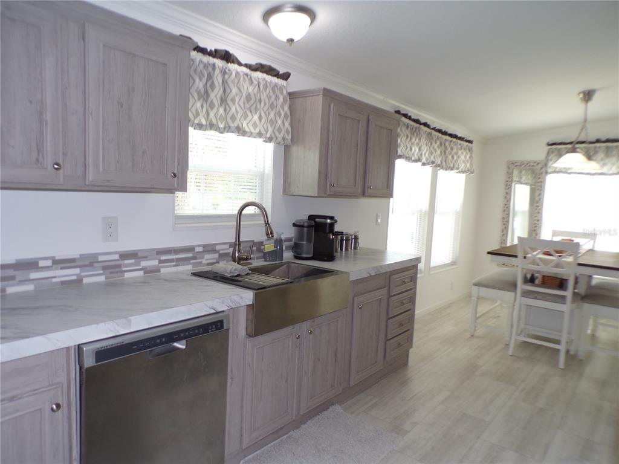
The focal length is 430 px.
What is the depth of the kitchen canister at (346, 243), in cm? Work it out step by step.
Opposite edges: (345, 233), (345, 251)
True size ≈ 15.3 cm
Size in pixels = 251 - 233 = 18 px
Depth = focal length × true size / size in pixels = 430 × 15.3 / 18 = 365.5 cm
